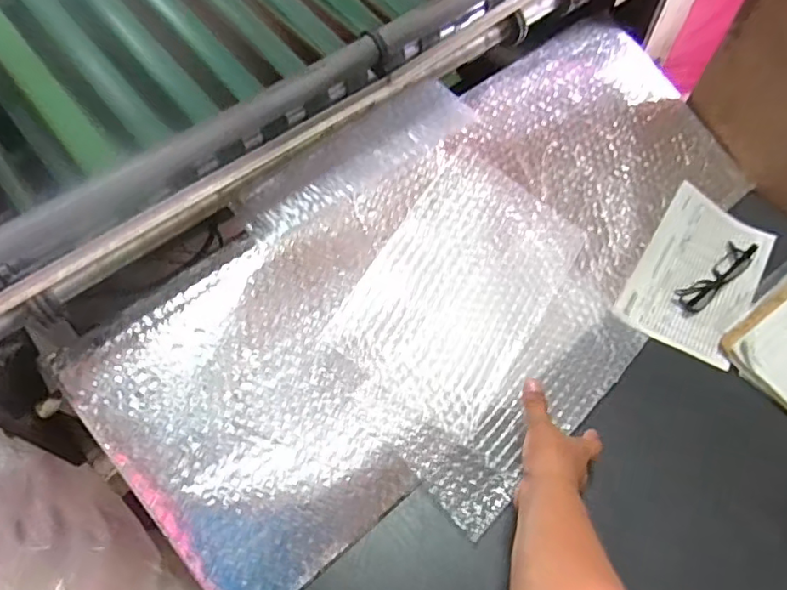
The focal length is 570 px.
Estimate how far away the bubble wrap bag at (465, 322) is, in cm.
62.8
